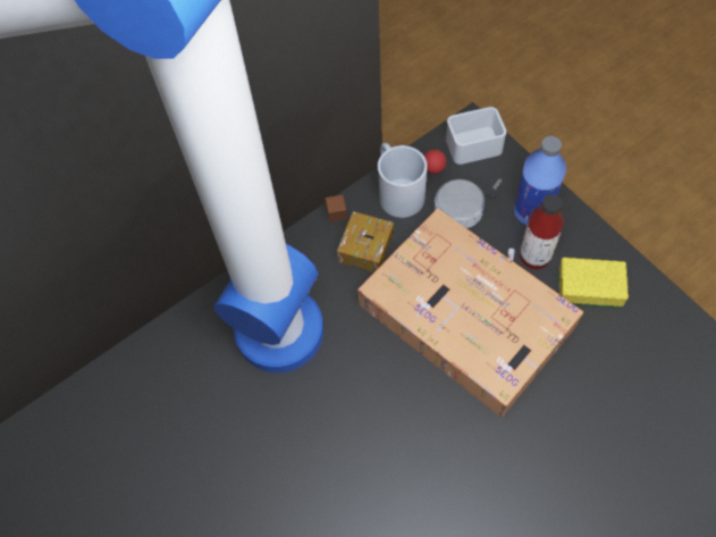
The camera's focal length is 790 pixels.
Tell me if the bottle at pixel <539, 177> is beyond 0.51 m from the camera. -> Yes
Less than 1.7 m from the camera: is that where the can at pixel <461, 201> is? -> Yes
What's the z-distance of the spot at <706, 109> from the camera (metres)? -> The image puts the spot at <706, 109> at a depth of 2.24 m.
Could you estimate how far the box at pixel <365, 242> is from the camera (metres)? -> The distance from the camera to the box at pixel <365, 242> comes out to 1.32 m.
